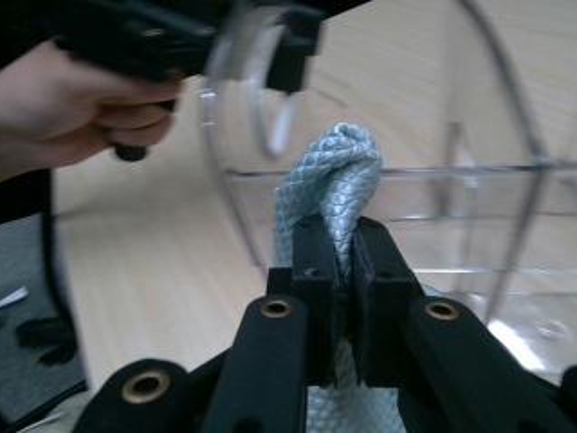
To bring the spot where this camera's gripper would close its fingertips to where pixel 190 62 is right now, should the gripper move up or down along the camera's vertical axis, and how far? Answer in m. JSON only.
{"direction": "up", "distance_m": 0.074}

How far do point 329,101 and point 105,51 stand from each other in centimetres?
23.4

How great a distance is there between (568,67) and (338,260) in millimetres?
373

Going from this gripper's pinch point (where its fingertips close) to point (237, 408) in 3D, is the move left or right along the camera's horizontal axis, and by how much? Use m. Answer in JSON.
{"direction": "left", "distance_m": 0.018}

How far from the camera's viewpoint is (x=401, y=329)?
0.07 meters

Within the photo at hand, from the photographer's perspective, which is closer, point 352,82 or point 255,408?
point 255,408

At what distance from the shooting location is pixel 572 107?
301mm

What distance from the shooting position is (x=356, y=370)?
0.280ft

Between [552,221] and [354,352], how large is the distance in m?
0.20

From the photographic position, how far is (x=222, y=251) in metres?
0.26

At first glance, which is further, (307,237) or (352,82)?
(352,82)

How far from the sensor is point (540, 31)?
15.64 inches

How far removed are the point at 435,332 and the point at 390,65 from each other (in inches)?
15.42

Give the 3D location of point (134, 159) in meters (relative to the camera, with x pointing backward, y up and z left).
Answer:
(-0.263, 0.038, 0.103)

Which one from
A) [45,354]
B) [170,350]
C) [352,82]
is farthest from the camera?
[45,354]

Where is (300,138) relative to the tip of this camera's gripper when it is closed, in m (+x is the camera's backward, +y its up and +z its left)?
(-0.227, 0.074, 0.001)

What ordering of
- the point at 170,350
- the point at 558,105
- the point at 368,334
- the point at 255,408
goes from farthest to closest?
the point at 558,105
the point at 170,350
the point at 368,334
the point at 255,408

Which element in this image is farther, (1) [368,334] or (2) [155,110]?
(2) [155,110]

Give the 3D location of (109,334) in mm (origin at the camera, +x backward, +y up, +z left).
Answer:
(-232, -69, 105)

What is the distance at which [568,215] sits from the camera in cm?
22.9

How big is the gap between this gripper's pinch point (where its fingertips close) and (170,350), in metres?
0.14

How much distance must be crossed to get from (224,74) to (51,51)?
0.09m

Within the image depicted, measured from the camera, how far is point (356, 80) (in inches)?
15.55

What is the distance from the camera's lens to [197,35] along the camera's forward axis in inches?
6.63

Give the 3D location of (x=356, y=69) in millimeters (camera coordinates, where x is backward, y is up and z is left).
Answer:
(-412, 155, -72)

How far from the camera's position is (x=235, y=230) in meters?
0.27
